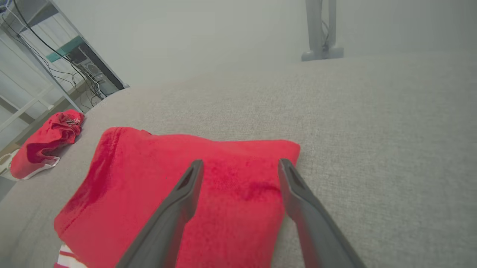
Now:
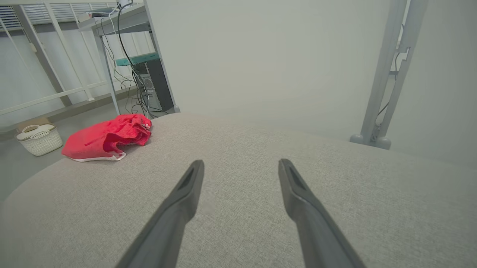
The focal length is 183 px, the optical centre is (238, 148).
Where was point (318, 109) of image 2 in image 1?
[260, 36]
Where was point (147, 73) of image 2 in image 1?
[86, 58]
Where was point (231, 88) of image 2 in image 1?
[165, 43]
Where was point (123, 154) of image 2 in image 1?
[57, 158]
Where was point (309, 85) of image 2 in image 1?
[239, 9]
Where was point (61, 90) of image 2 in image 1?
[15, 109]
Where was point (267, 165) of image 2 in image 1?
[181, 123]
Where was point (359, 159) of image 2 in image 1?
[274, 82]
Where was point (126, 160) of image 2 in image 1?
[59, 163]
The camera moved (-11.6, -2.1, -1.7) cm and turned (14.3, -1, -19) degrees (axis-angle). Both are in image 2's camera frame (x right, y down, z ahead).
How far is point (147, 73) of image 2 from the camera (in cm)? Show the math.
Match in image 1: (86, 58)
Lens distortion: too large to triangulate
Depth by eye ~ 152.1 cm
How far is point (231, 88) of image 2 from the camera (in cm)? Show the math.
Match in image 1: (165, 43)
Lens distortion: small
Without the rotation = (165, 43) rotated by (-14.3, 1, 19) degrees = (203, 82)
Parallax in x = 203 - 231 = -28 px
Pixels from centre = 203 - 238 = -35 px
Depth = (focal length * move right - pixels from centre * move ahead) / parallax = (183 * (-11.6) - (-35) * (-1.7)) / (-28) = (-2122.8 - 59.5) / (-28) = -2182.3 / (-28) = 77.9 cm
